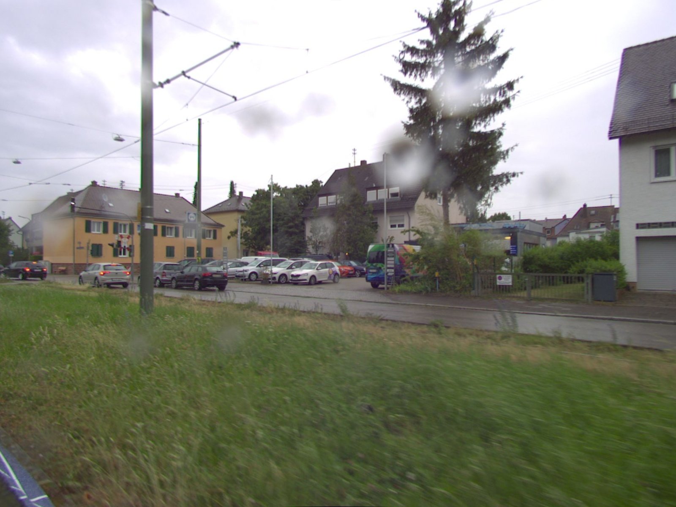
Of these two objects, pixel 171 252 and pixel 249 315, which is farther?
pixel 171 252

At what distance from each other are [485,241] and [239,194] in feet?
201

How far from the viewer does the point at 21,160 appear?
38.3 m

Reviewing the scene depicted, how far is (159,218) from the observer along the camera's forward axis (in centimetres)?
5677

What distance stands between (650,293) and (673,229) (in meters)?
2.48

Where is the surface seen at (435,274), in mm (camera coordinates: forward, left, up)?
(19304, -4461, -940)

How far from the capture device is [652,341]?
16.4 m

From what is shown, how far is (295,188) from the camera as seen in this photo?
196 feet

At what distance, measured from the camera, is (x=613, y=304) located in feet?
47.6

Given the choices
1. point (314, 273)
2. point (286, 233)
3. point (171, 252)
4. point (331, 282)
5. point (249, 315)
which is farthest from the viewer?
point (171, 252)

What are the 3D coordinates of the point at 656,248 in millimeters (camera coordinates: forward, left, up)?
(16512, -12511, 190)

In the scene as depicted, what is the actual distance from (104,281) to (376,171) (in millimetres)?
35420

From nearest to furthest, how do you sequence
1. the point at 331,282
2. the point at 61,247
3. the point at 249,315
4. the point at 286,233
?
the point at 249,315, the point at 331,282, the point at 286,233, the point at 61,247

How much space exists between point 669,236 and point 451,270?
8.29 meters

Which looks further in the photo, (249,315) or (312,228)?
(312,228)

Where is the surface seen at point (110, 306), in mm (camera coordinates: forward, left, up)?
(9742, 5252, -1194)

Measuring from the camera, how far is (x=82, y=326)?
24.7 ft

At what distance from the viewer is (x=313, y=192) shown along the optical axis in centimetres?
5830

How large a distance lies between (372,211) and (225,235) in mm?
34480

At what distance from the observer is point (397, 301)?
17273 mm

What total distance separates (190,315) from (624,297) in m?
15.1

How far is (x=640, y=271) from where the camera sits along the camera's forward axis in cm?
1685

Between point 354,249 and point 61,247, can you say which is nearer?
point 354,249
